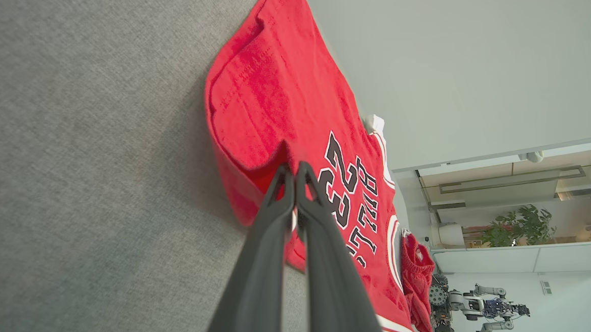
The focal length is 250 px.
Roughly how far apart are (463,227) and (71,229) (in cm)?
538.9

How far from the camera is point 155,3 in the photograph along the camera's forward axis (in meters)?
0.133

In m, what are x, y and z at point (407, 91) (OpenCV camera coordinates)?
(0.351, -0.232, 0.769)

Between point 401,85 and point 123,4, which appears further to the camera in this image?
point 401,85

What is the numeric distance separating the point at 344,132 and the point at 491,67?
2.027 feet

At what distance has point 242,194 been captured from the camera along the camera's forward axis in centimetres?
14.7

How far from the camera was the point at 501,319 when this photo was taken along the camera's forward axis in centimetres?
269.4

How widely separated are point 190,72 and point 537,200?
17.232 feet

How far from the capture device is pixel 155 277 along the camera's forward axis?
0.132 metres

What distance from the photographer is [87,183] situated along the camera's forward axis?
107 mm

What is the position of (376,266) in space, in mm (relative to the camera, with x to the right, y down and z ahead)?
(107, 134, 333)

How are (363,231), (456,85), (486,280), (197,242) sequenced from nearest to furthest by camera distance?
(197,242), (363,231), (456,85), (486,280)

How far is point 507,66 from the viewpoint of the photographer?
2.119 ft

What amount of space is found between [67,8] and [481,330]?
13.108 ft

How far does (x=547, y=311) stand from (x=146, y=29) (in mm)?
4483

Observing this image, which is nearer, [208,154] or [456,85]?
[208,154]

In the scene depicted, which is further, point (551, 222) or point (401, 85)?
point (551, 222)

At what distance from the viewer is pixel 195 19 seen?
154 mm

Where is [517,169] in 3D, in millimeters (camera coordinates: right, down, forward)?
(3157, 56, 3505)

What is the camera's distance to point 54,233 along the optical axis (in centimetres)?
9.9

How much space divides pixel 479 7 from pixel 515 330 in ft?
12.773

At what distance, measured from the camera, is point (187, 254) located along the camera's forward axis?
0.475ft

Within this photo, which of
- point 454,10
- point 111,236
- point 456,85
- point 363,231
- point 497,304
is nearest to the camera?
point 111,236
